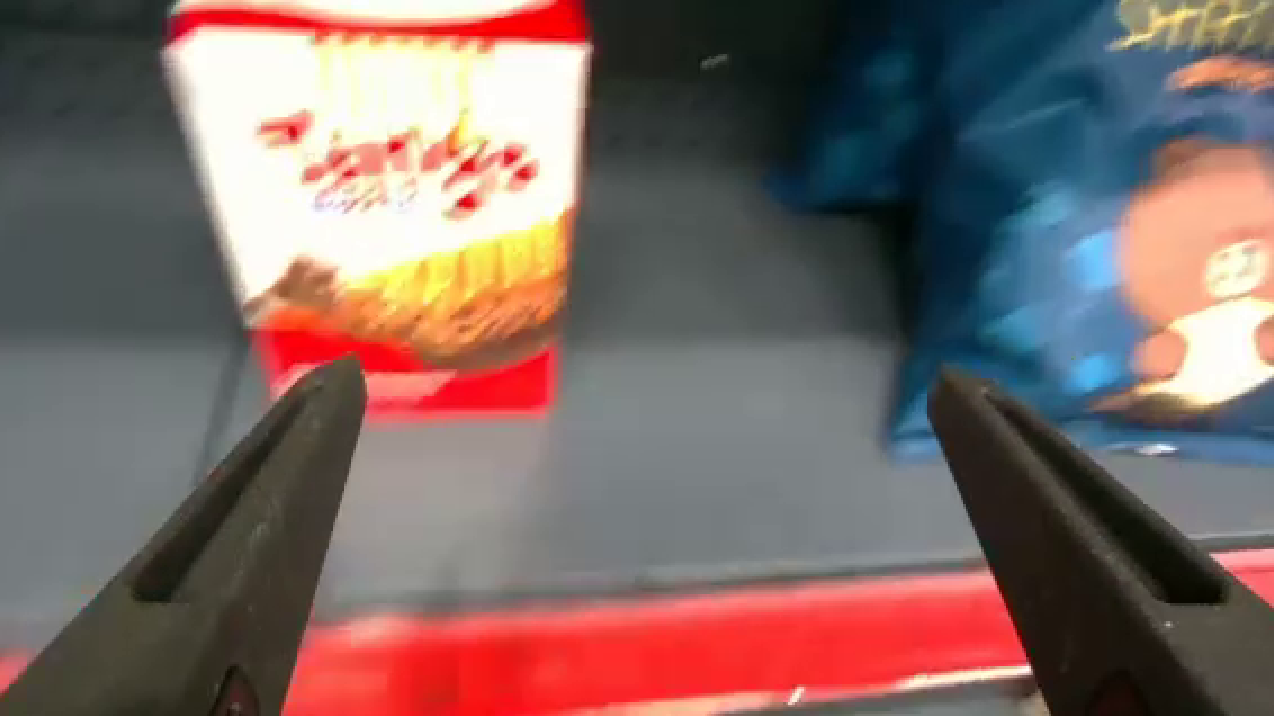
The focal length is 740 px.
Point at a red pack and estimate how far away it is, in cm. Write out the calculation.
Position in the image: (381, 113)
Edge pixels: (210, 208), (575, 208)
Size in pixels = 575 − 210 = 365 px
Real size ≈ 10.8 cm
Distance = focal length × real size ÷ size in pixels = 740 × 10.8 ÷ 365 = 21.9 cm
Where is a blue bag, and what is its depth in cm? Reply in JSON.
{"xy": [1122, 244], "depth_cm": 26.3}
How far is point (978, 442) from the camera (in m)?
0.11
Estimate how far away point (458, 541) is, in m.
0.24
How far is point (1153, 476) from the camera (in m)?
0.30
